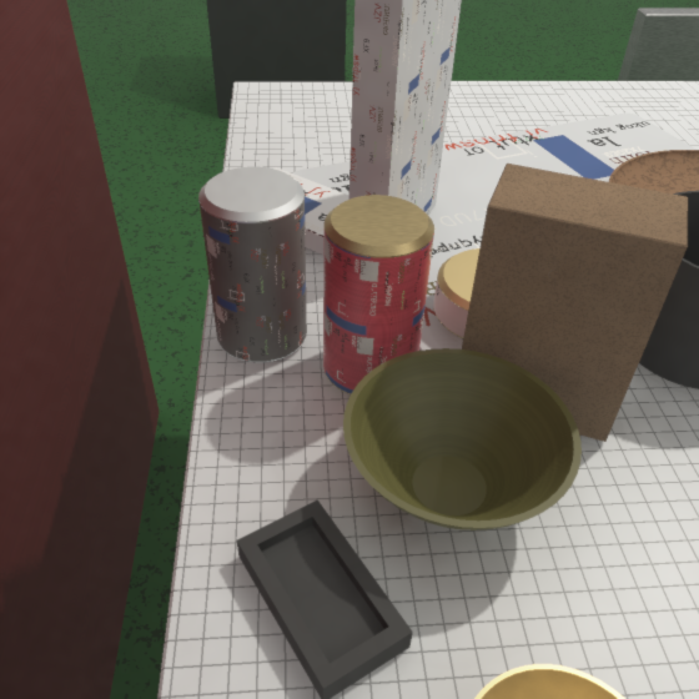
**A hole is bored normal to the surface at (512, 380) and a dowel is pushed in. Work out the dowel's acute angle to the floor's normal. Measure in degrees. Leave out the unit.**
61

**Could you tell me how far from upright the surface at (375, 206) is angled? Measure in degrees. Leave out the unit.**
90

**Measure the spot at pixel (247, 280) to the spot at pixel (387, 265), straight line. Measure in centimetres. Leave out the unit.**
9.9

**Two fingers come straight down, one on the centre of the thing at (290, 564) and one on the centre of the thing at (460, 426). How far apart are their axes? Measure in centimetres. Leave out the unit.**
10.5

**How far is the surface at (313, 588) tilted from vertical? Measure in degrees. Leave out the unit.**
90

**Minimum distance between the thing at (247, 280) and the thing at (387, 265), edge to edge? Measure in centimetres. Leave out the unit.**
2.0

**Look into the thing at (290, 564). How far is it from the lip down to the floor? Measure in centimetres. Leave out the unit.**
0.8

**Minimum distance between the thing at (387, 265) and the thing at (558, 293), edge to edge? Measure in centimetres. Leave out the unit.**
2.9

